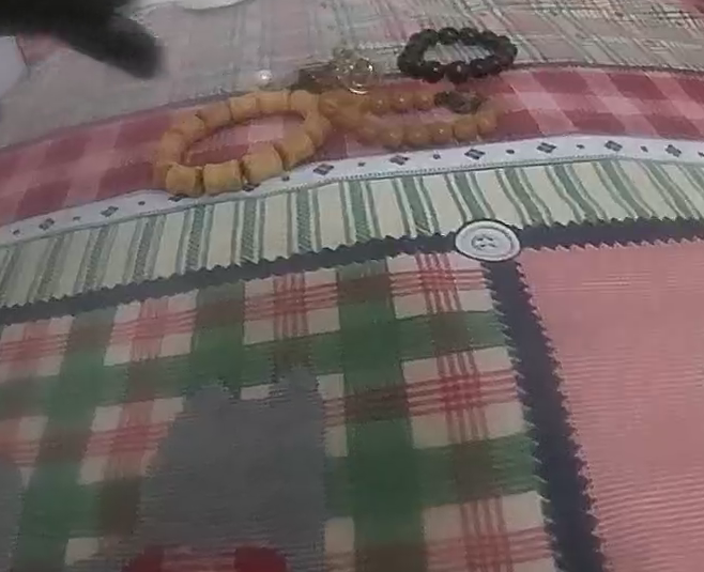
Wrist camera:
How much distance separates the camera from the surface at (468,218)?

Approximately 25.2 cm

is the surface at (597,180) closer than 14 cm to the camera

No

Depth estimate for the surface at (481,361), please.

Approximately 19.7 cm

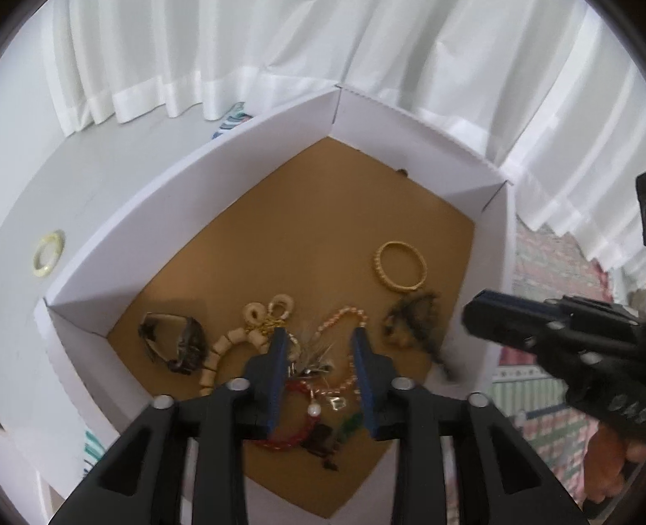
How much distance separates the camera from the surface at (390,237)?

Approximately 31.1 cm

is the surface at (463,299) closer than 33 cm to the camera

Yes

Depth estimate for the surface at (475,386), please.

Approximately 13.6 cm

